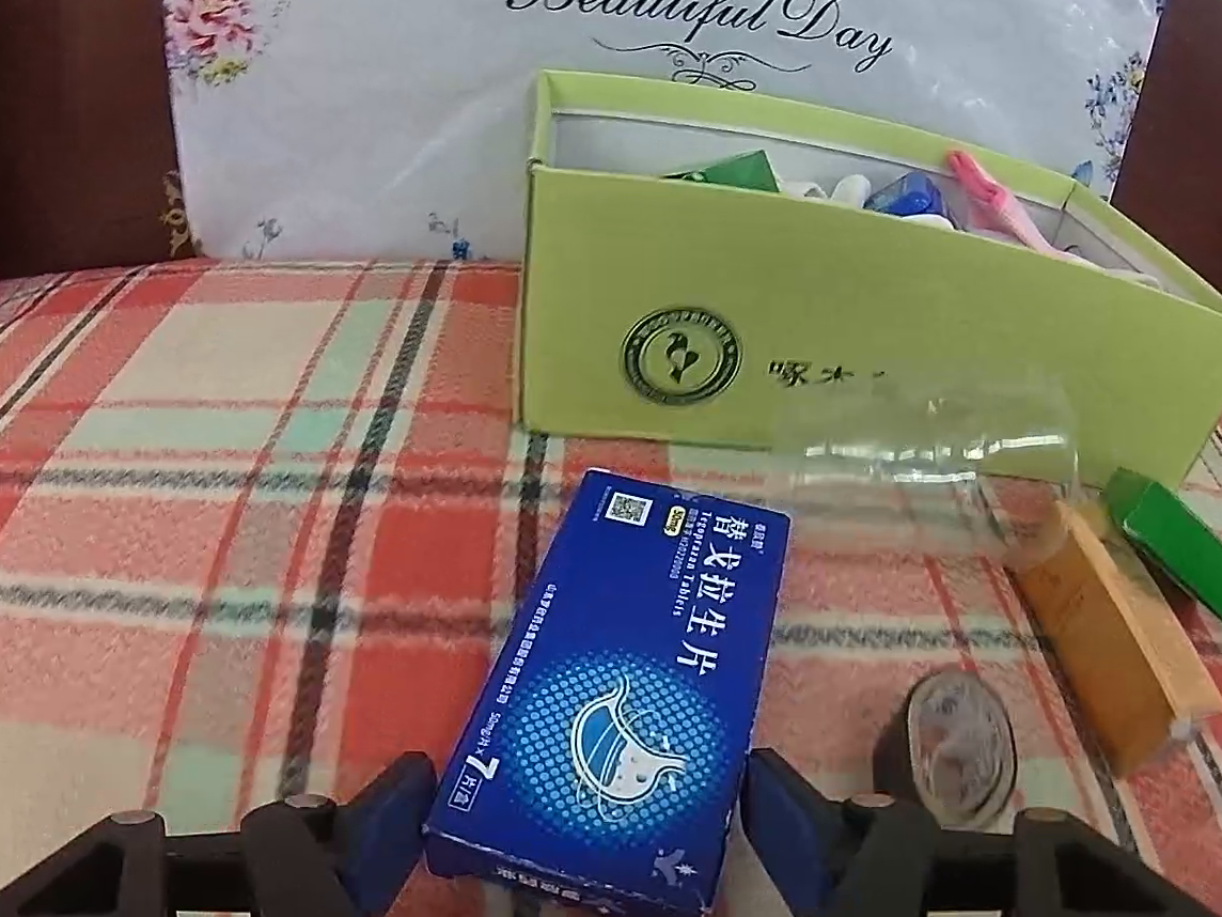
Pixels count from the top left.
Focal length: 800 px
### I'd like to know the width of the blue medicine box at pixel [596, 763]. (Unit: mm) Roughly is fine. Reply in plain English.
Measured across, the blue medicine box at pixel [596, 763] comes to 50 millimeters.

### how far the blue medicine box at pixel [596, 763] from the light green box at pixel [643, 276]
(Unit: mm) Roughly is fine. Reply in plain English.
The direct distance between the blue medicine box at pixel [596, 763] and the light green box at pixel [643, 276] works out to 136 millimeters.

